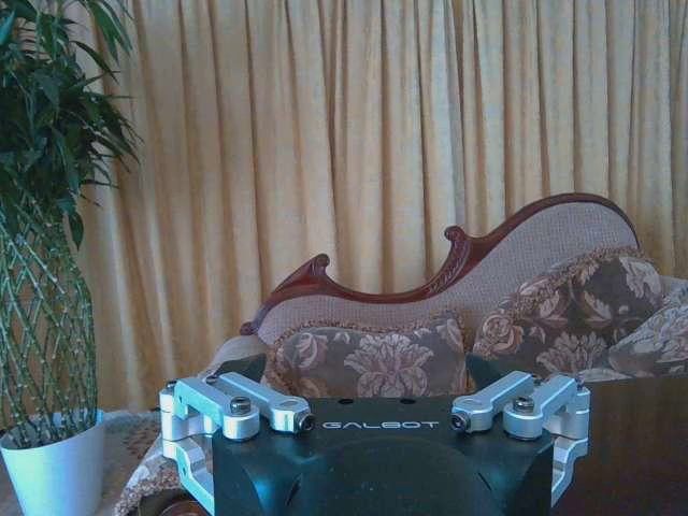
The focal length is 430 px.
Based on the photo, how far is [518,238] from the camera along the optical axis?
1756 millimetres

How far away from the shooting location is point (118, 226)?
213.3 cm

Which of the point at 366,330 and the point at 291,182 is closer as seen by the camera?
the point at 366,330

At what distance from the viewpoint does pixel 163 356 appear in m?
2.210

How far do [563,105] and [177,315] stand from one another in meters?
2.355

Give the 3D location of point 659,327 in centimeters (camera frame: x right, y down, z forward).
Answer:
(100.4, 20.4, 134.4)

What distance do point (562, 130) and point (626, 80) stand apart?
0.438m

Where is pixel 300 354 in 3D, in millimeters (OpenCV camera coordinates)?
(-154, 307, 1439)

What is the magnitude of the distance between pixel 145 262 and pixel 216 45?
45.35 inches

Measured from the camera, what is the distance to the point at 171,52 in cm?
207.7

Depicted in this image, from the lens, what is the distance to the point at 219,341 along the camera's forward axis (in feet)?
7.433

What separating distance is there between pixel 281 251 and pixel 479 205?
3.633ft

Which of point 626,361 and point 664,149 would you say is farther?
point 664,149

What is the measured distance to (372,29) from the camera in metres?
2.152

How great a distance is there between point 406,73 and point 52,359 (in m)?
2.058

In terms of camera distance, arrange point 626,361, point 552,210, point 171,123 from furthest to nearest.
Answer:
point 171,123 > point 552,210 > point 626,361

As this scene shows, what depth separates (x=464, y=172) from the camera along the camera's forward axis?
227.4 centimetres

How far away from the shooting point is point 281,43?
212.6cm

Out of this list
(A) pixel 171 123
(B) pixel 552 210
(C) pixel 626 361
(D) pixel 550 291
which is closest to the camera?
(C) pixel 626 361

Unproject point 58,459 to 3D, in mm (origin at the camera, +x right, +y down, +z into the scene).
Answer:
(-1015, 692, 1485)

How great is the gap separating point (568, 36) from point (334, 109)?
4.322ft

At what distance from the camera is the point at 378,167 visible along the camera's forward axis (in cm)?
222.5

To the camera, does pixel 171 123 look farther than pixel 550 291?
Yes
